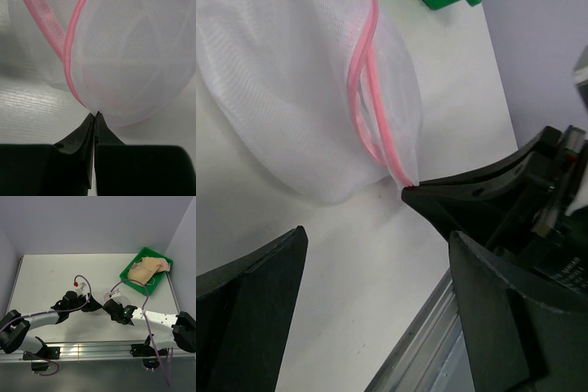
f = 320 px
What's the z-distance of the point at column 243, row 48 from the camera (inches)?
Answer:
8
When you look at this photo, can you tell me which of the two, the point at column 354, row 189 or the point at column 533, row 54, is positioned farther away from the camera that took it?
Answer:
point at column 533, row 54
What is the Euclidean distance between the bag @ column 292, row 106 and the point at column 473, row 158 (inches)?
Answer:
12
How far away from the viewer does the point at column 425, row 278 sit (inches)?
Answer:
14
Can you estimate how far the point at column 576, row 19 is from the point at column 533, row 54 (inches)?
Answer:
3
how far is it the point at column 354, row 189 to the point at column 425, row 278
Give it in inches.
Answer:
6
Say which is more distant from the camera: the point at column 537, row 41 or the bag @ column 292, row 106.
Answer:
point at column 537, row 41
